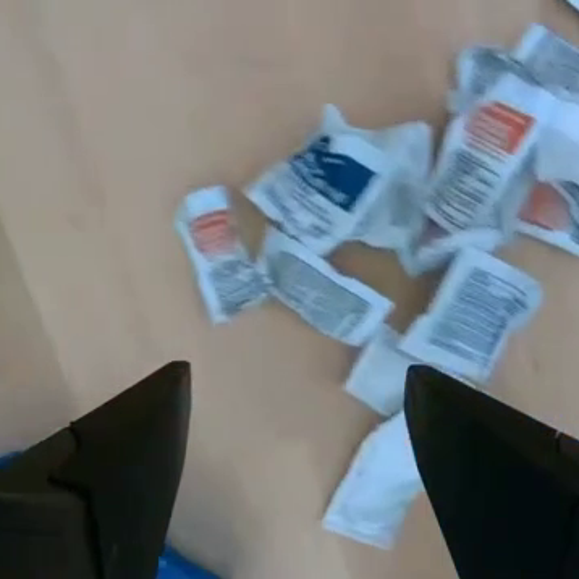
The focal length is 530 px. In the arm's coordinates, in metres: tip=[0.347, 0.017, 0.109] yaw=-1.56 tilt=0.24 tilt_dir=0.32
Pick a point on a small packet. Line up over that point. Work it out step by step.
Small packet: at (380, 487)
Spot straight below the gripper: (299, 311)
Error right in the image ≈ 0.037 m
Error up in the image ≈ -0.081 m
Image right, in the arm's axes = (cos(yaw), sin(yaw)) = (cos(-1.56), sin(-1.56)) = (0.011, -1.000)
Image up, in the arm's axes = (-sin(yaw), cos(yaw)) = (1.000, 0.011)
Move = error right * image right + error up * image up = 0.037 * (0.011, -1.000) + (-0.081) * (1.000, 0.011) = (-0.081, -0.038) m
Target = tip + move = (0.347, 0.017) + (-0.081, -0.038) = (0.266, -0.021) m
Length of the move = sqrt((-0.081)^2 + (-0.038)^2) = 0.089 m
Lined up before moving (within 0.02 m)? 0.089 >= 0.02, so no
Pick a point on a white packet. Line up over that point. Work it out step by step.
White packet: at (337, 304)
Spot straight below the gripper: (299, 311)
Error right in the image ≈ 0.016 m
Error up in the image ≈ 0.003 m
Image right, in the arm's axes = (cos(yaw), sin(yaw)) = (cos(-1.56), sin(-1.56)) = (0.011, -1.000)
Image up, in the arm's axes = (-sin(yaw), cos(yaw)) = (1.000, 0.011)
Move = error right * image right + error up * image up = 0.016 * (0.011, -1.000) + 0.003 * (1.000, 0.011) = (0.003, -0.016) m
Target = tip + move = (0.347, 0.017) + (0.003, -0.016) = (0.350, 0.001) m
Length of the move = sqrt(0.003^2 + (-0.016)^2) = 0.016 m
Lined up before moving (within 0.02 m)? 0.016 < 0.02, so yes
